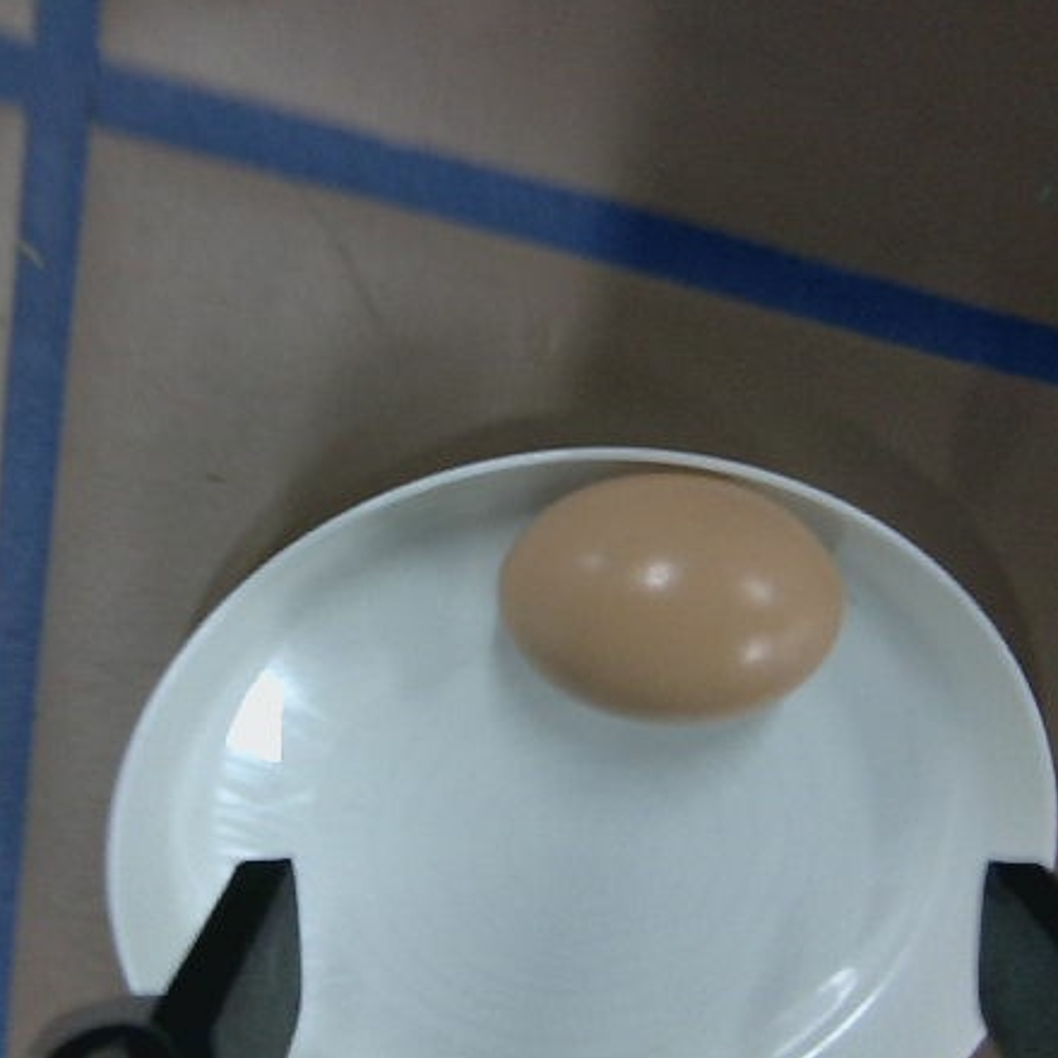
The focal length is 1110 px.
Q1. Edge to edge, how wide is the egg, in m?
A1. 0.056 m

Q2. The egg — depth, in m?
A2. 0.175 m

